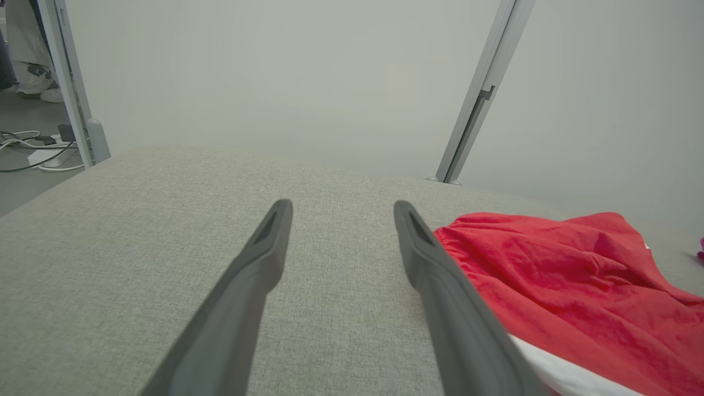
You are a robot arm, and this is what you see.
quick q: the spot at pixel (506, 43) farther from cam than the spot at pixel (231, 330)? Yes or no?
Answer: Yes.
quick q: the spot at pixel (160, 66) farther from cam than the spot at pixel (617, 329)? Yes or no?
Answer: Yes.
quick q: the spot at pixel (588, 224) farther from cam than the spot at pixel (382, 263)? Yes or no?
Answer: Yes.
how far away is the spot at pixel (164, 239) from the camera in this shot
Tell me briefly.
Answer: 10 in, roughly.
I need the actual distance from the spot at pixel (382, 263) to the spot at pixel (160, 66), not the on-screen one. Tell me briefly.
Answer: ~30 in
